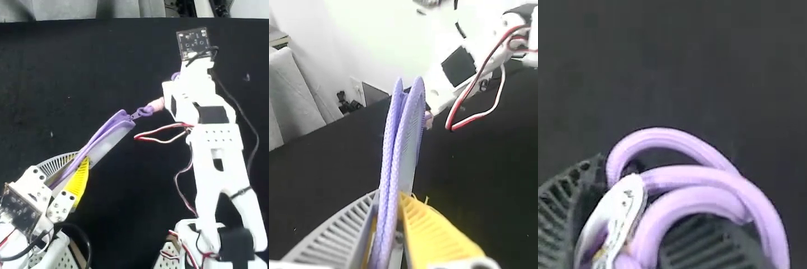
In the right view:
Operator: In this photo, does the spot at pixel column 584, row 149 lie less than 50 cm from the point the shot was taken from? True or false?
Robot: true
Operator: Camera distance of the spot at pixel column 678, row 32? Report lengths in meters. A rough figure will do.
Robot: 0.28
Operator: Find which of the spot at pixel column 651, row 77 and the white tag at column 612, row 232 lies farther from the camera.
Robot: spot at pixel column 651, row 77
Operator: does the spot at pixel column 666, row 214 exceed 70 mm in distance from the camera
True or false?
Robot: true
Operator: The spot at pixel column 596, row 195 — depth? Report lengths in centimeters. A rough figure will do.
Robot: 12
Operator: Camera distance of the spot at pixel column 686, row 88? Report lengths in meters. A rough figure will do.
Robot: 0.27
